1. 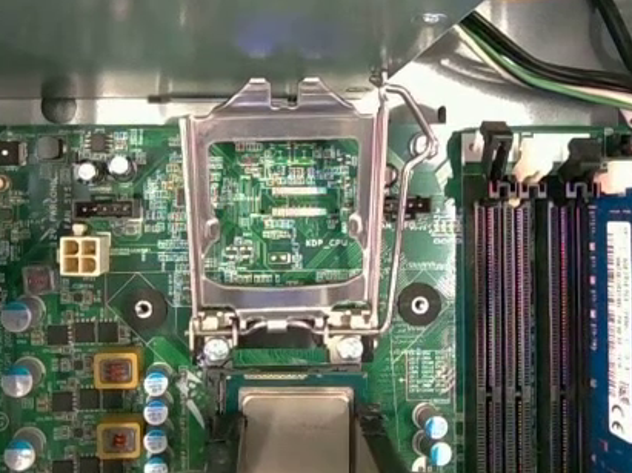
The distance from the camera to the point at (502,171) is 16.2 cm.
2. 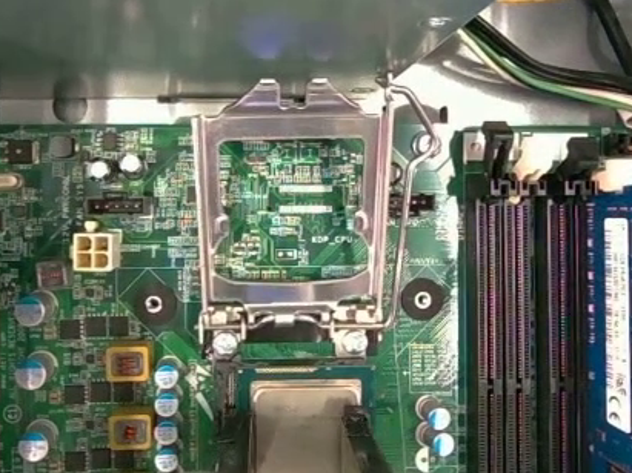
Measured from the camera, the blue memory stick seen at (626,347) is 16.1 cm away.
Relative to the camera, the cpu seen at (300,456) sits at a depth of 16.7 cm.
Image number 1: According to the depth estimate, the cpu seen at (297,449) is 16.0 cm from the camera.
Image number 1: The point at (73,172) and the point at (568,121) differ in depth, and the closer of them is the point at (73,172).
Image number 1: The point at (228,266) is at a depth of 16.6 cm.
